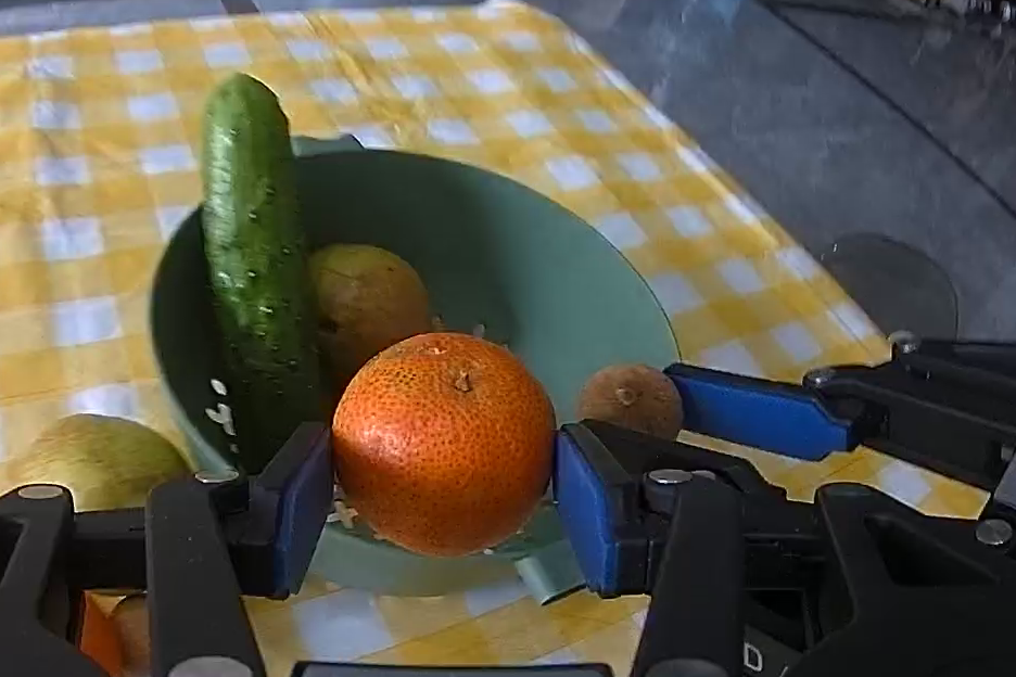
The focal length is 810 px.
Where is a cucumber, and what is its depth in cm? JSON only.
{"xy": [251, 214], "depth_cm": 27.8}
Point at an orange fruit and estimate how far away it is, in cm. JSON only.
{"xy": [444, 429], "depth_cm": 13.7}
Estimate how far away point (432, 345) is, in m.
0.152
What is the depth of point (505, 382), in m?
0.146
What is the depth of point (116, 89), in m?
0.477
